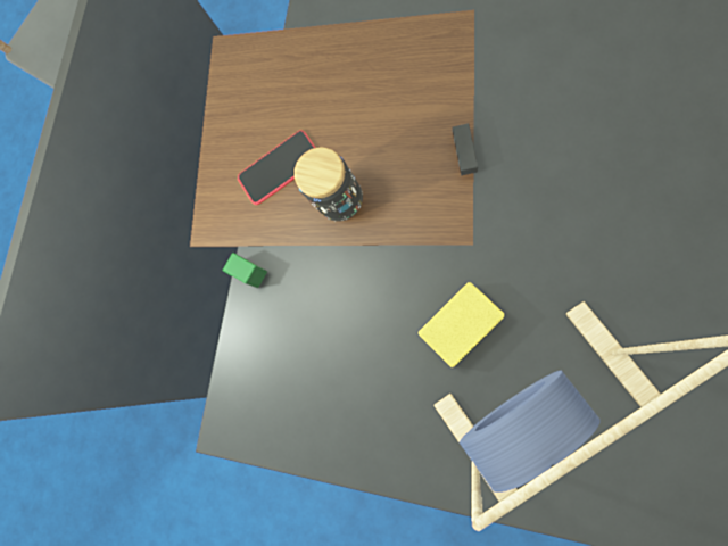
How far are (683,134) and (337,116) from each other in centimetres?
55.2

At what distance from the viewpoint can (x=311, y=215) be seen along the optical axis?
0.859 m

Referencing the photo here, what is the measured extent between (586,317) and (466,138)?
333mm

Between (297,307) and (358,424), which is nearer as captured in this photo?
(358,424)

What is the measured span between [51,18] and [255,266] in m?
1.413

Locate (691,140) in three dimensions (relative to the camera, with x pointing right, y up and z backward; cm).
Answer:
(49.5, 20.0, -75.3)

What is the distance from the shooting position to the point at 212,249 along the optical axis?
144.5 cm

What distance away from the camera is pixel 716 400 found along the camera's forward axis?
68.4 cm

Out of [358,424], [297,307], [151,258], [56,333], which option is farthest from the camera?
[151,258]

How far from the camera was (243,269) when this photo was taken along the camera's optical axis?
81.2 centimetres

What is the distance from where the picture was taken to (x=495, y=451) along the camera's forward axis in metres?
0.398

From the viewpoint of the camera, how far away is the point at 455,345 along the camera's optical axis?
736 millimetres

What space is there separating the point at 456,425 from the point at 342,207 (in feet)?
1.227

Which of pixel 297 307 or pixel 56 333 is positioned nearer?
pixel 297 307

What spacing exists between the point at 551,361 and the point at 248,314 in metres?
0.491

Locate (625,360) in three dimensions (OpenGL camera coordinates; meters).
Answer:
(0.370, -0.123, -0.706)

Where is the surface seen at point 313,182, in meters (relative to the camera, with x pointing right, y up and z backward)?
(-0.074, 0.132, -0.726)

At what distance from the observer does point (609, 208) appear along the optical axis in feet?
2.492

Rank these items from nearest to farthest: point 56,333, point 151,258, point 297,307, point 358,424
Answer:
point 358,424 < point 297,307 < point 56,333 < point 151,258

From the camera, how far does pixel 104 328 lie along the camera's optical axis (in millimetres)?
1065

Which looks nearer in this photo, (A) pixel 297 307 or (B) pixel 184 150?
(A) pixel 297 307

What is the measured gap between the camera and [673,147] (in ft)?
2.481

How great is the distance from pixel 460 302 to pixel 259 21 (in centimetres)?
173.0
